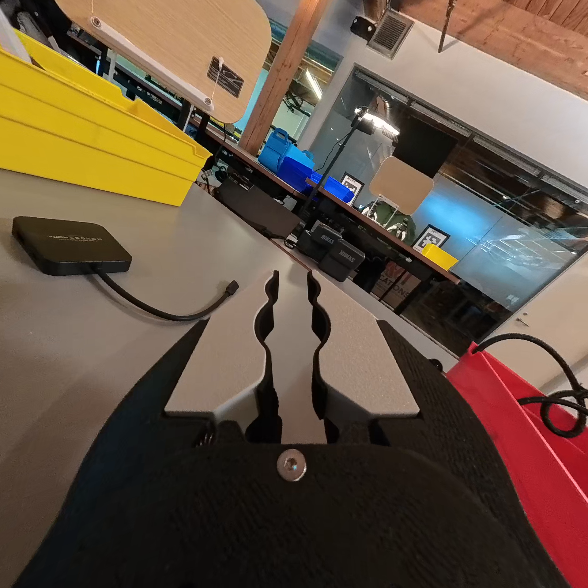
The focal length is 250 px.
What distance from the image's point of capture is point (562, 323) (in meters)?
3.14

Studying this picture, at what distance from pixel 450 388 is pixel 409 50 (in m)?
4.58

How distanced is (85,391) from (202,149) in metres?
0.38

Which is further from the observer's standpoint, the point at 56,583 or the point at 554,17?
the point at 554,17

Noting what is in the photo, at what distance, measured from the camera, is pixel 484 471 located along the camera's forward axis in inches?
2.06

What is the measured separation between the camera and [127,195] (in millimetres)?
346

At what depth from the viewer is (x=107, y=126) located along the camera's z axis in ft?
0.90

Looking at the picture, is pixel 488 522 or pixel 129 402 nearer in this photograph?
pixel 488 522

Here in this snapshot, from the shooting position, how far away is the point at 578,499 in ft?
0.36

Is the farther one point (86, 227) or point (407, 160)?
point (407, 160)

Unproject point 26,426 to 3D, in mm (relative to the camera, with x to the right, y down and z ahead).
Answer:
(-120, 59, 111)

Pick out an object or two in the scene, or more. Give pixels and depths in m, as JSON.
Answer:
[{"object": "red bin", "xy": [525, 445], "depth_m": 0.150}, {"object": "counter", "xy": [63, 350], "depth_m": 0.144}, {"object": "small plug", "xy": [231, 286], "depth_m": 0.289}]

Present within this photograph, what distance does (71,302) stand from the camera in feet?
0.56

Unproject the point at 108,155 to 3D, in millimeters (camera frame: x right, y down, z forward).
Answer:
(-221, -166, 295)

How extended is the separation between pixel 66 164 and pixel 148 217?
3.60 inches

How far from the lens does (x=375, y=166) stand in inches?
143.43

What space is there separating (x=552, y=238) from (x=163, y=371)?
4.43m

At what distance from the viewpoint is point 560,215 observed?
2.97m
